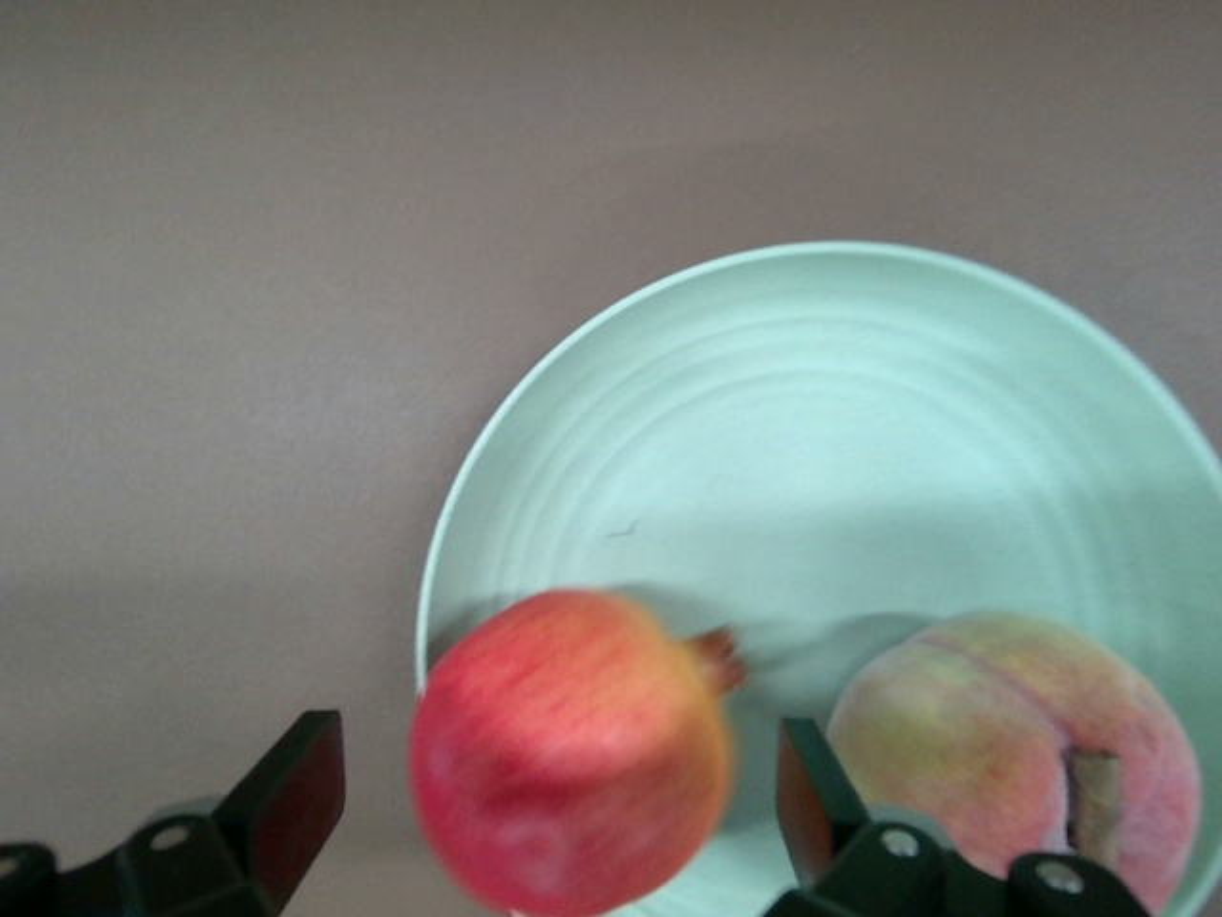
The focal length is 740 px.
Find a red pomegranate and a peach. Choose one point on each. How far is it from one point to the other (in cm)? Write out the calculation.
Red pomegranate: pixel (573, 767), depth ≈ 16.3 cm
Peach: pixel (1014, 755), depth ≈ 16.4 cm
Gap in the image plane ≈ 9.9 cm
Depth gap = 16.4 - 16.3 = 0.1 cm
Total distance = √(gap in the image plane² + depth gap²) = √(9.9² + 0.1²) = 9.9 cm
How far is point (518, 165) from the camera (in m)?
0.243
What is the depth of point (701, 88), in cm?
23.8
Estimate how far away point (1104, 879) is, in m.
0.094
